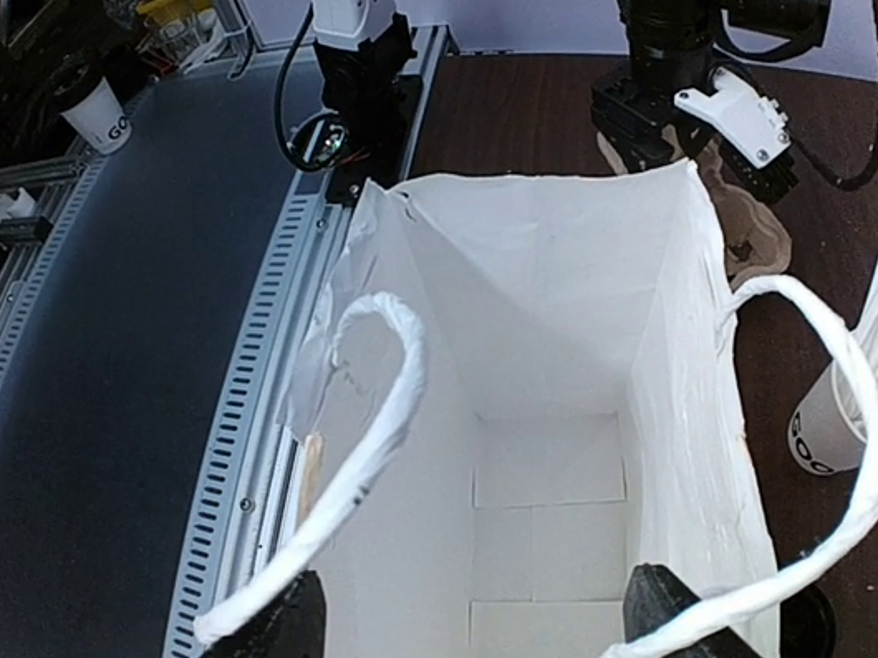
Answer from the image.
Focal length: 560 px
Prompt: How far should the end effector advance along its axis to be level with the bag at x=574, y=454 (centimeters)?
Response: 25.8cm.

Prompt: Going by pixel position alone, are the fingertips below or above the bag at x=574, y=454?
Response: Below.

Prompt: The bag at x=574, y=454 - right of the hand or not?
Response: Yes.

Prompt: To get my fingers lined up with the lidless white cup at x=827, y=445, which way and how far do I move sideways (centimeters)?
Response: Right by 23.9cm.

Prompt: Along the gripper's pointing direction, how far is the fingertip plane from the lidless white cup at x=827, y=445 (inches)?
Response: 7.4in.

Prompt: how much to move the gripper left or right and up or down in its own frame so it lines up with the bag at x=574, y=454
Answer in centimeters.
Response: Right by 7.7cm, then down by 17.7cm.

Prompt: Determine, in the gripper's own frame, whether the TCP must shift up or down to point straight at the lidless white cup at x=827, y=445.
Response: Down.

